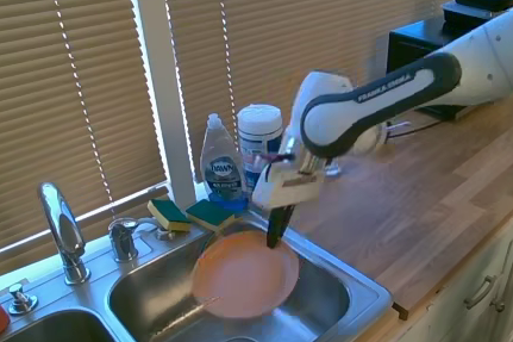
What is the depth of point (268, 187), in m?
0.825
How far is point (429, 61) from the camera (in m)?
0.680
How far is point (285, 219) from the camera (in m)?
0.927
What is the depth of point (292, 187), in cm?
88.1
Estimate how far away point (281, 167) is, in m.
0.822
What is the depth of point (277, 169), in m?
0.822
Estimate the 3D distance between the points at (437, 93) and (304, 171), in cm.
29.7
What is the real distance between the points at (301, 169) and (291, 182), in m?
0.032
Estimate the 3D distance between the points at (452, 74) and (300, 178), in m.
0.350
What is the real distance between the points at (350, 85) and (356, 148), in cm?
13.0
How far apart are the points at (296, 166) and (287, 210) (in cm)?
10.3
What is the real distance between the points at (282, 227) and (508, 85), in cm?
47.7
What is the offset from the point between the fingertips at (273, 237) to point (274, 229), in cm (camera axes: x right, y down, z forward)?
0.3, -1.9, -1.5
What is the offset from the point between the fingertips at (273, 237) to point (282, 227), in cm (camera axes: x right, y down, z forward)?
1.9, -2.3, -1.1
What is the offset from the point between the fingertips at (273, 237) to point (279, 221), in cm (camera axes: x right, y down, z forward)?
1.3, -3.6, -2.6
